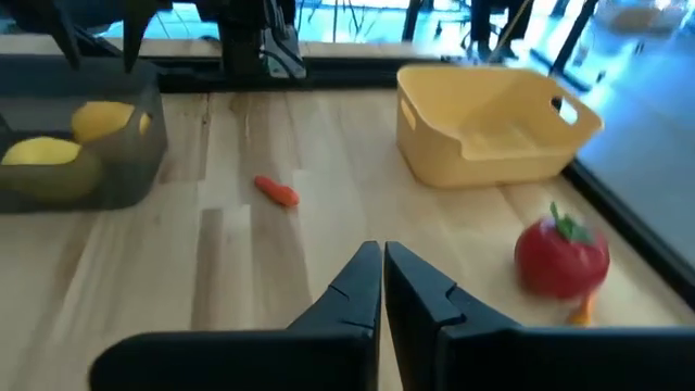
Does the yellow basket at (485, 135) fit in 320 millimetres of space side to side?
=> yep
The red fruit at (560, 251) to the yellow basket at (485, 135), how far?
=> ~238 millimetres
